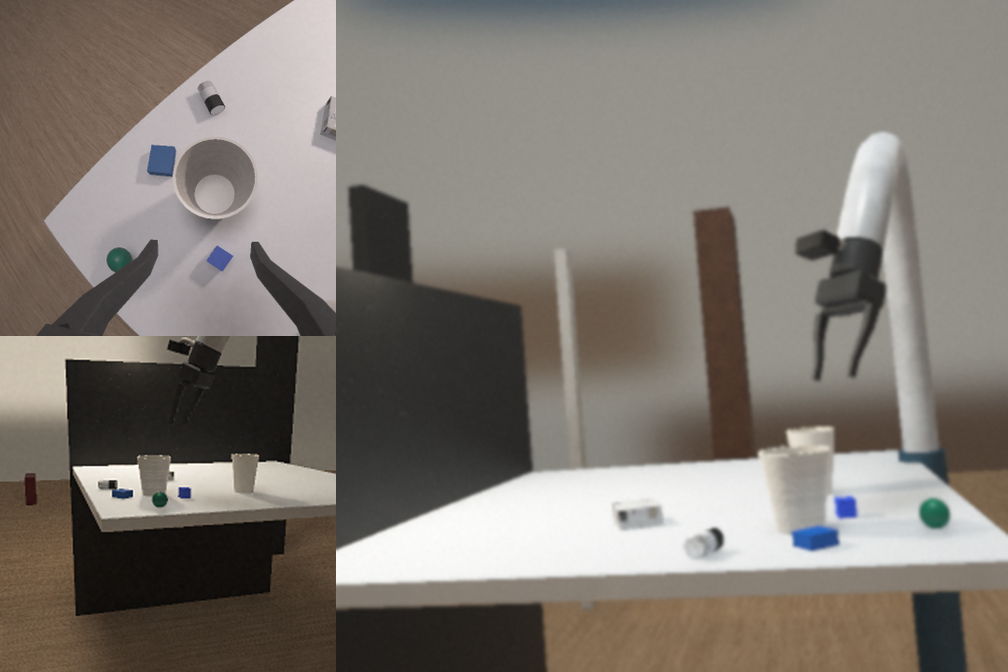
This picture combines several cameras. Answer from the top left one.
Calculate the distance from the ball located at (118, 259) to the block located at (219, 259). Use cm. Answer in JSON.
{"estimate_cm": 13.0}

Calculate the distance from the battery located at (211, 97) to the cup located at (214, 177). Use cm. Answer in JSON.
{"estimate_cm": 12.1}

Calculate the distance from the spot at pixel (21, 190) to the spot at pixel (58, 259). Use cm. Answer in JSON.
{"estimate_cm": 41.6}

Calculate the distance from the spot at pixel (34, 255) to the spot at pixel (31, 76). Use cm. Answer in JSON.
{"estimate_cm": 106.7}

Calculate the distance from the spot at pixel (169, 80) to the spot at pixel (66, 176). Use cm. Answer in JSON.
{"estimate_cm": 66.9}

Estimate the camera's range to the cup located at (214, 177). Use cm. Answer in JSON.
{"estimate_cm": 34.9}

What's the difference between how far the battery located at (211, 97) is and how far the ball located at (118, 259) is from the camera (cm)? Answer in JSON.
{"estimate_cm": 5.6}

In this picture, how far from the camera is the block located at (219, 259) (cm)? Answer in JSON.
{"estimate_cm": 29.7}

